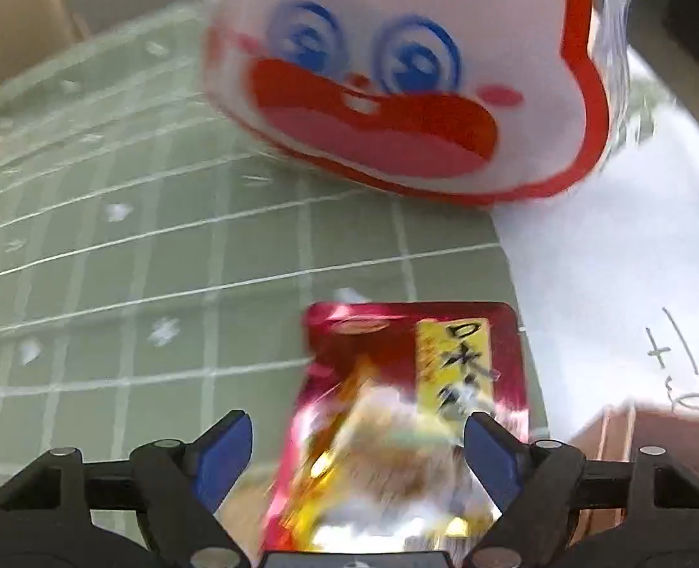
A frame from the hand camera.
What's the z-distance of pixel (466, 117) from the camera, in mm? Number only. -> 188
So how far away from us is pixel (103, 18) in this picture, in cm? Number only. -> 99.0
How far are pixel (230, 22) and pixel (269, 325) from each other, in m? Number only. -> 0.151
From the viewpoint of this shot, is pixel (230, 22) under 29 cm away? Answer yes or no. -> yes
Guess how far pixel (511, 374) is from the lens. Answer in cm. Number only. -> 19.1
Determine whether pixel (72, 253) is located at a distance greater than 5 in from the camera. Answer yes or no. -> yes
